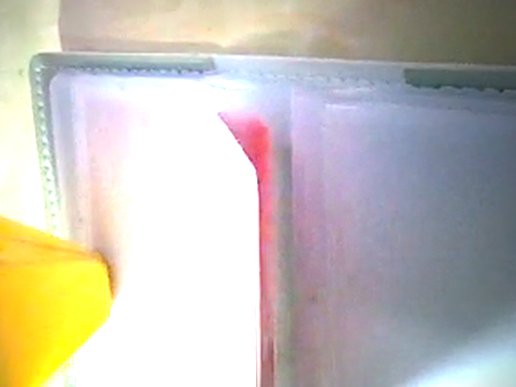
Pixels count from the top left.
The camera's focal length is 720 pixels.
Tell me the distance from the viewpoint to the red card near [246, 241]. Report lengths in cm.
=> Close to 12.8 cm.
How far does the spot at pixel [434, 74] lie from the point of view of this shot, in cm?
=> The depth is 10.8 cm.
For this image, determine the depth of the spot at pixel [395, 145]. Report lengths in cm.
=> Its depth is about 10.8 cm.
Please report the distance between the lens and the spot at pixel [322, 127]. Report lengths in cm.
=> Somewhere near 11.7 cm.
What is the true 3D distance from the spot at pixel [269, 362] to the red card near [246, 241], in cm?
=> I get 2.5 cm.
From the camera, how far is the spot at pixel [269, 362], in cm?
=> 13.6 cm or so.
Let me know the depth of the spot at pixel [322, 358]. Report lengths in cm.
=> 12.8 cm, roughly.
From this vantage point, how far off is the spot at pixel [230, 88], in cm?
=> Looks like 12.9 cm.
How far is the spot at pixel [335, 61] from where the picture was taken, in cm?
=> It's about 12.0 cm away.
